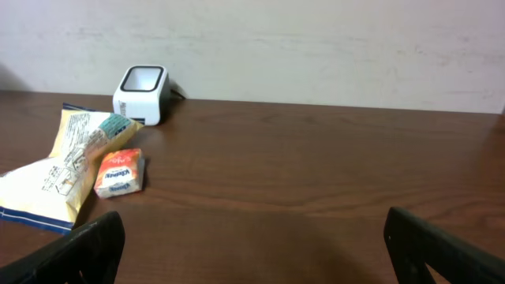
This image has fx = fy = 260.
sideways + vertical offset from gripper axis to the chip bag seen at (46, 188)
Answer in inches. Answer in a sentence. To center the chip bag seen at (46, 188) on the tool axis, the gripper moves 9.0 in left and 3.7 in down.
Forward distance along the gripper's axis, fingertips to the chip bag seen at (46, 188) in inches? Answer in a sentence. Along where the gripper points, the separation between its tips and the chip bag seen at (46, 188) is 6.3 in.
